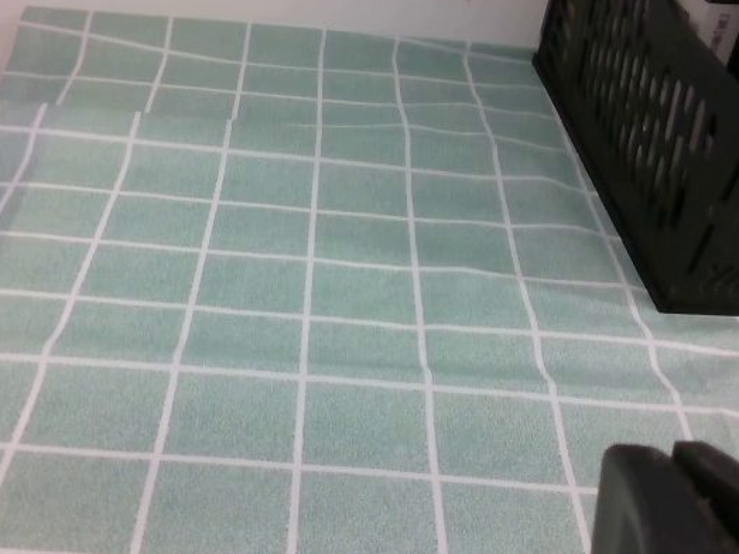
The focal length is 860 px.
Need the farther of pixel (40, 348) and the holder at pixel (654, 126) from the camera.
holder at pixel (654, 126)
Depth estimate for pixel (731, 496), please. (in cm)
9.8
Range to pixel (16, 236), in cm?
42.2
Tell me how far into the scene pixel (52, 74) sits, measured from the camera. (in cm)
56.1
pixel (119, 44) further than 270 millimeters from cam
Yes.
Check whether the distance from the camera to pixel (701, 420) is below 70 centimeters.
Yes.
